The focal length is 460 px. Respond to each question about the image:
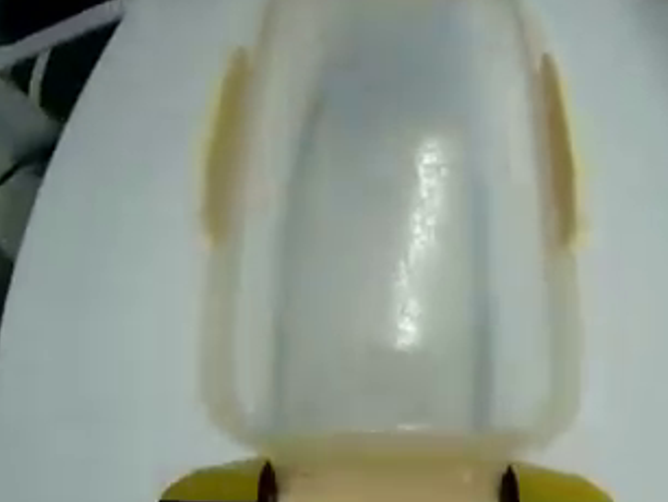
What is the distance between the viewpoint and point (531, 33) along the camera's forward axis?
314 millimetres

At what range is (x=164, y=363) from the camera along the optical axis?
234 mm

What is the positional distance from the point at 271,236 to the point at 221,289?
0.131 feet

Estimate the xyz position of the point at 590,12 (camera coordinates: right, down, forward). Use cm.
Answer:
(22.3, -21.8, 32.8)

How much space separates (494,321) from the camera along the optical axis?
22.8 centimetres

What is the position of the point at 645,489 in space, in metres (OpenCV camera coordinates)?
(0.167, 0.132, 0.186)

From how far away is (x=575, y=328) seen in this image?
226 mm

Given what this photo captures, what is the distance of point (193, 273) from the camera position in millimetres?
253

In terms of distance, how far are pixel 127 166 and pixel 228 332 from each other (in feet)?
0.450

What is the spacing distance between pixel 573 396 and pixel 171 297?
22.5 centimetres

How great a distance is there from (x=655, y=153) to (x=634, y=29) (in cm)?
15.0

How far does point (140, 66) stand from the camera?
1.061ft

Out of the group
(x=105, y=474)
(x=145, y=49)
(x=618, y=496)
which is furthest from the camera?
(x=145, y=49)

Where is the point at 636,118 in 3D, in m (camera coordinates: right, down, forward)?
(0.220, -0.100, 0.279)

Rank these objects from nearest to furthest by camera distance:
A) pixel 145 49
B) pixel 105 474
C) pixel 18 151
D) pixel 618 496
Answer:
pixel 618 496 < pixel 105 474 < pixel 18 151 < pixel 145 49

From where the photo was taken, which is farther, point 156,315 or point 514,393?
point 156,315

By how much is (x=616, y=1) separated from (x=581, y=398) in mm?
373

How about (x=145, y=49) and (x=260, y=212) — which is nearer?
(x=260, y=212)

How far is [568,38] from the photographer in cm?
31.2

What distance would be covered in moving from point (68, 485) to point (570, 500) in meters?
0.257

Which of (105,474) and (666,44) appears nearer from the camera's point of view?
(105,474)

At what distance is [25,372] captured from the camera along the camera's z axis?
236 mm

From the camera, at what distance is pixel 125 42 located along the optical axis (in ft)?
1.109
